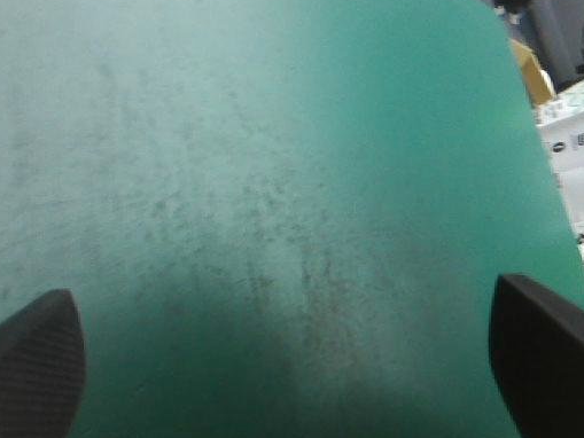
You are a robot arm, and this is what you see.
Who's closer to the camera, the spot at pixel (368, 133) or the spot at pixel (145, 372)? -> the spot at pixel (145, 372)
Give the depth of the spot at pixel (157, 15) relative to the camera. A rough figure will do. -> 14 inches
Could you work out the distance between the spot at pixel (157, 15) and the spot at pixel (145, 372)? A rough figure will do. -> 9 inches
